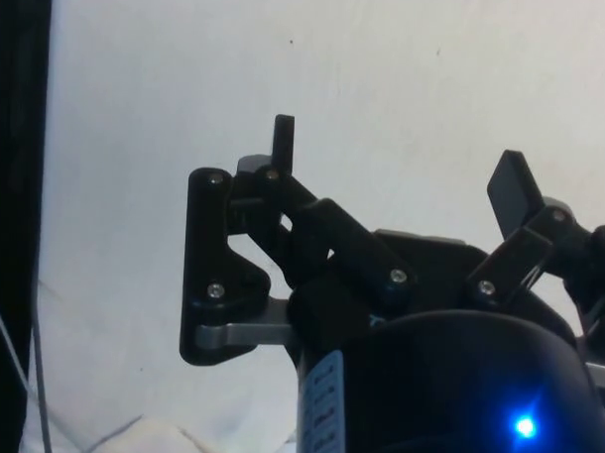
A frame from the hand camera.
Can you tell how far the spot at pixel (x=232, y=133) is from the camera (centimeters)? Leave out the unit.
51.7
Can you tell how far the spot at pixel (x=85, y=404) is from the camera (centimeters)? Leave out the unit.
71.2
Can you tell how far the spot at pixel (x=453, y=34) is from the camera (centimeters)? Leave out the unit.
47.0
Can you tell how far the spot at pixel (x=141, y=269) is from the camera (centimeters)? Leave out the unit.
60.0
